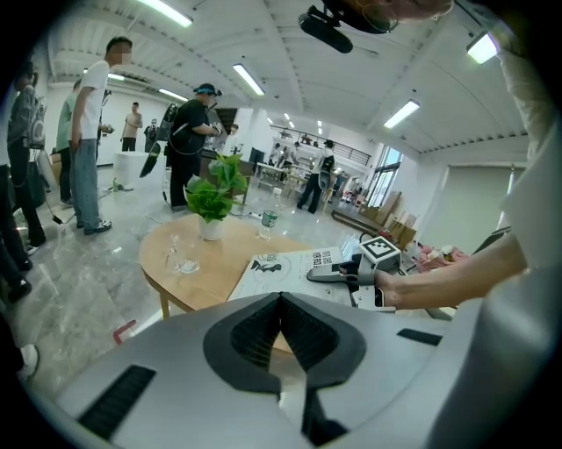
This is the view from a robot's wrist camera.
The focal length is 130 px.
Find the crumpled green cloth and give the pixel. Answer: not in this picture
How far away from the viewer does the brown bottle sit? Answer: not in frame
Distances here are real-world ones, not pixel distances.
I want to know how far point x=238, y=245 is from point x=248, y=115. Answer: 512.9 centimeters
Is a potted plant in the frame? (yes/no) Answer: yes
